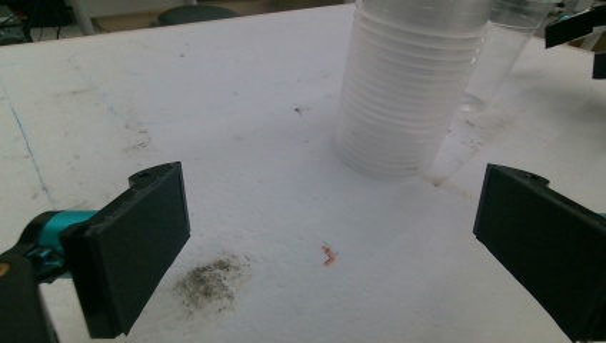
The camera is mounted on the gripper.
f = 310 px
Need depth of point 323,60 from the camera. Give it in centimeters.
approx. 33.9 cm
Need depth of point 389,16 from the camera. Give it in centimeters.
approx. 14.4 cm
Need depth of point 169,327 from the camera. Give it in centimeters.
approx. 11.2 cm
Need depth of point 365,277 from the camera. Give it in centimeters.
approx. 13.6 cm
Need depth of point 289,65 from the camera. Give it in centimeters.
approx. 31.9 cm
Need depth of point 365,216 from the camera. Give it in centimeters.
approx. 16.4 cm
